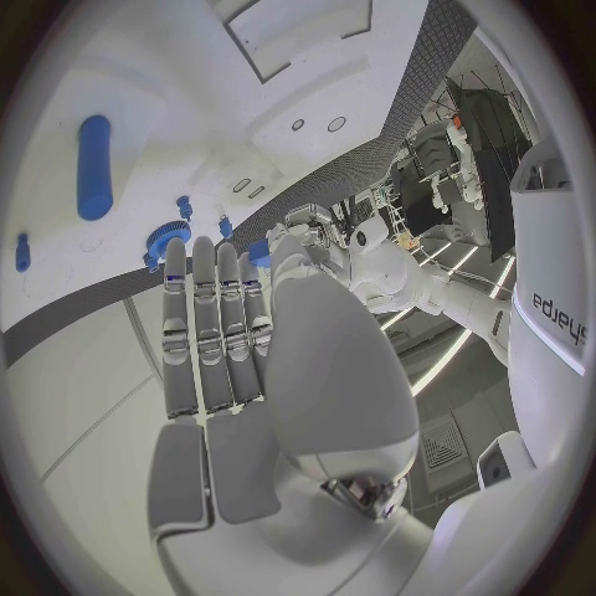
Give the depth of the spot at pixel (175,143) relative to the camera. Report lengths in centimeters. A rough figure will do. 8 centimeters, roughly.
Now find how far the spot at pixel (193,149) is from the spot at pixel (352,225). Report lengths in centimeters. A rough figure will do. I get 73 centimeters.
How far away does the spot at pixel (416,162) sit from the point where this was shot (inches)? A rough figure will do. I'd estimate 59 inches.
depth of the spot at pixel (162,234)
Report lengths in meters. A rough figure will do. That's 0.16 meters.
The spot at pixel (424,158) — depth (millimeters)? About 1042 millimeters.
